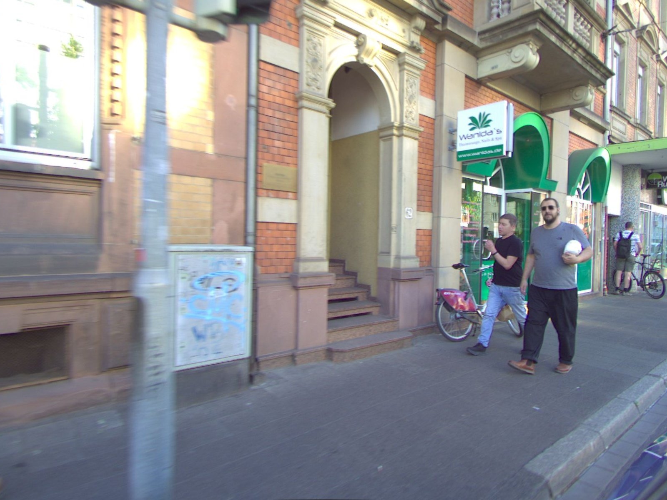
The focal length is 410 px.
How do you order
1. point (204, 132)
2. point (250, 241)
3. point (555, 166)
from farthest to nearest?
point (555, 166) → point (250, 241) → point (204, 132)

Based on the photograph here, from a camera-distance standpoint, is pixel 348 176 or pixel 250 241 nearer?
pixel 250 241

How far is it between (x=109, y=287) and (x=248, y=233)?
1.36 m

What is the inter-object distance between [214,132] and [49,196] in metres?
1.47

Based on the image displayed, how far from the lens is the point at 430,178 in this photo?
618 centimetres

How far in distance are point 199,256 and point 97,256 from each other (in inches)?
30.9

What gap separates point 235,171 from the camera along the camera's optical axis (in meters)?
4.05

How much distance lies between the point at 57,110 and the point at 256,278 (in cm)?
221

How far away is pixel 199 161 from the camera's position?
3805mm

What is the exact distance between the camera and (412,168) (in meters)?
5.75

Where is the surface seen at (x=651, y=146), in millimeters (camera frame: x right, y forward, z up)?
(7941, 10462, 2498)

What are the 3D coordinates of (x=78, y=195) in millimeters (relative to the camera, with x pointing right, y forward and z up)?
(-2064, 3312, 427)

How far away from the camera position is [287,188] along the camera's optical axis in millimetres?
4466

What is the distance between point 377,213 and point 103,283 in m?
3.73

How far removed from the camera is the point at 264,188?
4.26 metres

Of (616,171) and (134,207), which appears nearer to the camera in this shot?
(134,207)

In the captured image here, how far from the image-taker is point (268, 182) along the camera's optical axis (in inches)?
170

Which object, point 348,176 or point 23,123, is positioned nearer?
point 23,123

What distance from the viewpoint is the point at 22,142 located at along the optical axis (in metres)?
3.15

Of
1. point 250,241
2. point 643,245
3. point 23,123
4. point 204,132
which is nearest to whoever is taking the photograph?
point 23,123

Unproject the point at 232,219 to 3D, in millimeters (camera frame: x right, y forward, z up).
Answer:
(-989, 4041, 284)

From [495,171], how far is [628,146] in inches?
198

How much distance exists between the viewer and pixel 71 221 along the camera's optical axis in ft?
10.8
